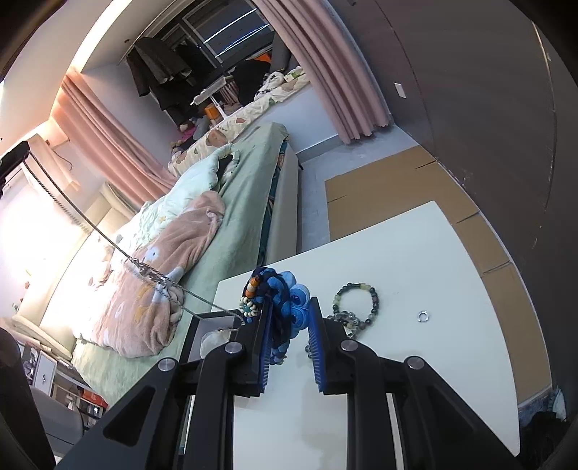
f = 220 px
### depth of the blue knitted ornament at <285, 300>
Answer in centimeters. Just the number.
11.3

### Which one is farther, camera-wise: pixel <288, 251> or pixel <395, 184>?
pixel <395, 184>

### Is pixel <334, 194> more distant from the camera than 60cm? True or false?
true

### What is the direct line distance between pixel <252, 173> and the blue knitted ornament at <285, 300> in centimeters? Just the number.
83.9

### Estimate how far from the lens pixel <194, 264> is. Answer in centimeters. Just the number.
59.8

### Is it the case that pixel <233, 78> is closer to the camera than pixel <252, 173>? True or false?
false

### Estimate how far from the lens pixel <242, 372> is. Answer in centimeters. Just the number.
6.8

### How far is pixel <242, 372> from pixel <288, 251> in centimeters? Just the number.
80.1

